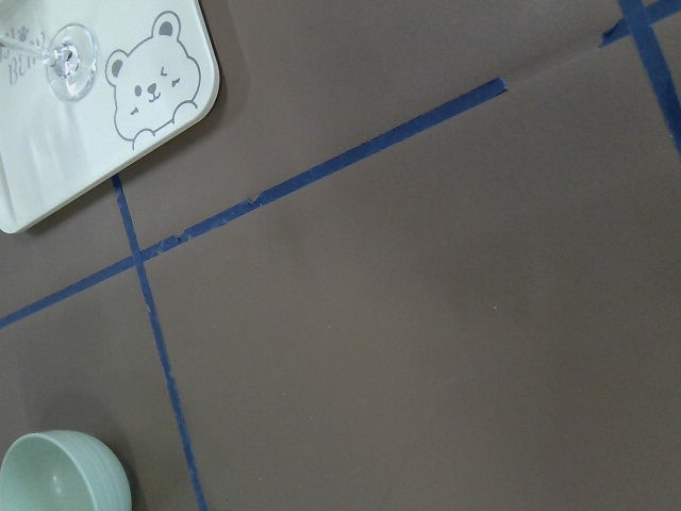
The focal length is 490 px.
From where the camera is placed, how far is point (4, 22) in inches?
19.71

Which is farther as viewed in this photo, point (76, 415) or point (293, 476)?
point (76, 415)

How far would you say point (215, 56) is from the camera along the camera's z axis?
384 millimetres

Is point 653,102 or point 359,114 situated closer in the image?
point 653,102

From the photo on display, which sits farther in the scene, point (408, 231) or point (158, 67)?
point (158, 67)

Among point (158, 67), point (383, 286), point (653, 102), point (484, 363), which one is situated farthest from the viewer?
point (158, 67)

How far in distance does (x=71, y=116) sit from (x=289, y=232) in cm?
26.3

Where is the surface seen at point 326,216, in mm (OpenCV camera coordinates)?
(-11, -26, 344)

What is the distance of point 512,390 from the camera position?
29.2 cm

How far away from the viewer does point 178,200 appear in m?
0.41

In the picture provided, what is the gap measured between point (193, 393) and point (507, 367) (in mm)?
251

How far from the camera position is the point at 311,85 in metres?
0.35

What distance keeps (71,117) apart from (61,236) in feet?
0.37

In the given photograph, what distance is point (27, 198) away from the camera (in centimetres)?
49.2

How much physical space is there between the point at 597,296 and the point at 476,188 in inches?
3.57

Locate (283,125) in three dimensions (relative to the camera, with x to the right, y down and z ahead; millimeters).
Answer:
(-42, -94, 357)

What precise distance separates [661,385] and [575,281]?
0.07 m

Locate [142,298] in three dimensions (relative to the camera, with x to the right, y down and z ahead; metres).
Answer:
(-0.173, 0.039, 0.428)

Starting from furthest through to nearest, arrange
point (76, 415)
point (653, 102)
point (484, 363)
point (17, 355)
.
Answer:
point (17, 355), point (76, 415), point (484, 363), point (653, 102)

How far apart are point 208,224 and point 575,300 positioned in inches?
10.59

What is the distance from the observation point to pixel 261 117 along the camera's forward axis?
0.37m

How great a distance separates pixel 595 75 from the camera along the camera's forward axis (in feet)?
0.88

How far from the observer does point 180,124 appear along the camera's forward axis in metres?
0.38
